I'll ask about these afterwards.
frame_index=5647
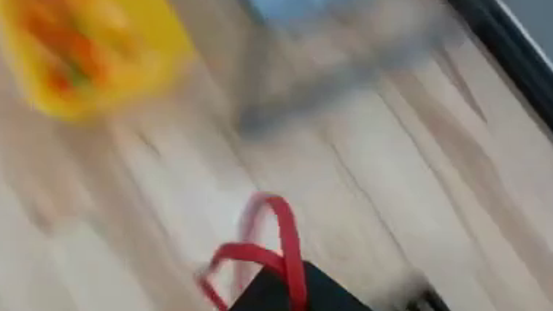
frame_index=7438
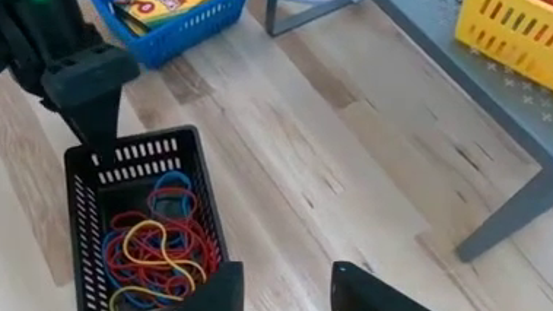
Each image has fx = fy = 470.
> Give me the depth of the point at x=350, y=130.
It's 486 mm away.
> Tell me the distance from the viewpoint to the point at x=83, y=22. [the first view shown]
Around 386 mm.
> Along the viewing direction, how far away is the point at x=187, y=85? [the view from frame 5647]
The point at x=187, y=85 sits about 393 mm away.
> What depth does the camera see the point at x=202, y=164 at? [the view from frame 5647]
371 mm or so.
